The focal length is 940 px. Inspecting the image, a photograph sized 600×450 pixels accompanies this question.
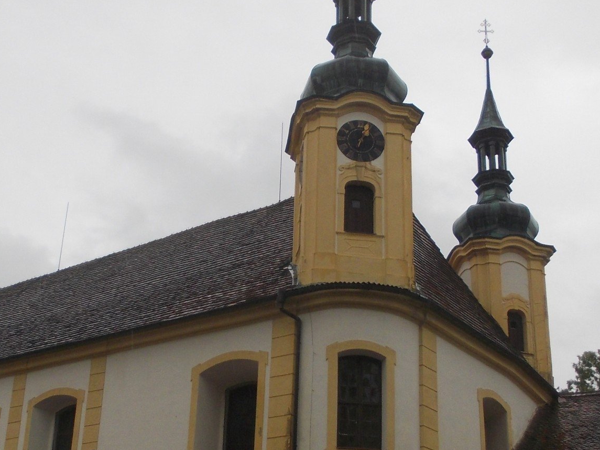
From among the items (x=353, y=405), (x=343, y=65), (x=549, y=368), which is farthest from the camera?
(x=549, y=368)

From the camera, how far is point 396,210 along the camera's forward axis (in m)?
18.0

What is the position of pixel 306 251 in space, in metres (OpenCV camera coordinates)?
(0.12, 0.49, 17.42)

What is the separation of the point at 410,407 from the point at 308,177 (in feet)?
15.9

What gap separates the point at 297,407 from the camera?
1582 cm

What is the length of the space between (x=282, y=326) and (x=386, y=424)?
8.24 ft

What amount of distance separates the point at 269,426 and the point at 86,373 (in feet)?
16.9

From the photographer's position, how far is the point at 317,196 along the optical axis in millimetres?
17816

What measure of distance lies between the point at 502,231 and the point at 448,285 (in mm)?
3864

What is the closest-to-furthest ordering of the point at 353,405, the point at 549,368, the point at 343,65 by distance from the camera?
the point at 353,405, the point at 343,65, the point at 549,368

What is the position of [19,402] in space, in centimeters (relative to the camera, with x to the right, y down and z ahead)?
(-621, 391, 2022)

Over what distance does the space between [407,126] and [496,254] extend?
6.55m

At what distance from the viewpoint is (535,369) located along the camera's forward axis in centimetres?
2305

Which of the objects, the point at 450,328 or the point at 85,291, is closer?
the point at 450,328

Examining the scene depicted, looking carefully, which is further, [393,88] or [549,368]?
[549,368]

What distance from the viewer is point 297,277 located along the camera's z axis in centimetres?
1740

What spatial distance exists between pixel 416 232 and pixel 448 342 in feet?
16.0

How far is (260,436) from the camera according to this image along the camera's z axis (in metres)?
16.0

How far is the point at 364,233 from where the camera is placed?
17703 mm

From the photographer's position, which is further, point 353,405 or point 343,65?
point 343,65

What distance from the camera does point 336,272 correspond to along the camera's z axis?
1712cm

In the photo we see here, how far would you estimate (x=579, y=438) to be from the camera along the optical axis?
65.7 ft

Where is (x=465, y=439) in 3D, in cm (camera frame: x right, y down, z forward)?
(310, 402, 1767)
